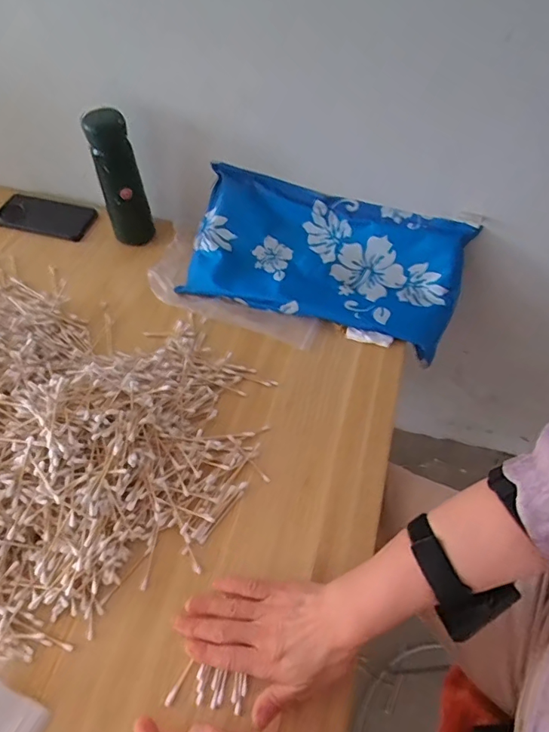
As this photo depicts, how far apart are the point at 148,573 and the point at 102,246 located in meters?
0.47

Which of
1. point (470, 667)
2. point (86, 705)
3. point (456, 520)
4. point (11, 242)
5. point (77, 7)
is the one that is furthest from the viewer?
point (11, 242)

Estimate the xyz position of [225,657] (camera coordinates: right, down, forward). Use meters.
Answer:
(-0.043, 0.254, 0.412)

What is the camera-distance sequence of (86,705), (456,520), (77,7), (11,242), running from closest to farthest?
(456,520), (86,705), (77,7), (11,242)

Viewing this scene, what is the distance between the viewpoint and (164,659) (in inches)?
17.04

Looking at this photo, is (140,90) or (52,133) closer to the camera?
(140,90)

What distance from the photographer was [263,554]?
48.4 cm

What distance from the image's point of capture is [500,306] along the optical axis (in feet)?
2.09

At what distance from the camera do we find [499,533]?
13.59 inches

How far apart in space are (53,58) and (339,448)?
640 mm

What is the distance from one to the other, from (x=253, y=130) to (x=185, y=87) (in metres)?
0.10

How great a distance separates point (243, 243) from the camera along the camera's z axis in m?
0.64

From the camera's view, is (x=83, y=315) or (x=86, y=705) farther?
(x=83, y=315)

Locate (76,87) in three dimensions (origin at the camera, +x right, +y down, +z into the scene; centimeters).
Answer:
(-27.7, -38.9, 65.3)

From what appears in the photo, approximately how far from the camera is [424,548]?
0.36 metres

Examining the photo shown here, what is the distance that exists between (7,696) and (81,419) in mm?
238

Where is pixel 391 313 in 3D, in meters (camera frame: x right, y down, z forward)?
(0.147, -0.066, 0.592)

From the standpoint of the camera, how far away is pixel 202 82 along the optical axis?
0.59 metres

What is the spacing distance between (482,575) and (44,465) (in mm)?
400

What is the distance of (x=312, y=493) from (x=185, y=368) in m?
0.21

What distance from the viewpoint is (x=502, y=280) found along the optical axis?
60.0 cm

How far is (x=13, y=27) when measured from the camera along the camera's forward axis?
0.61 metres

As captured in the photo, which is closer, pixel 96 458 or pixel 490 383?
pixel 96 458
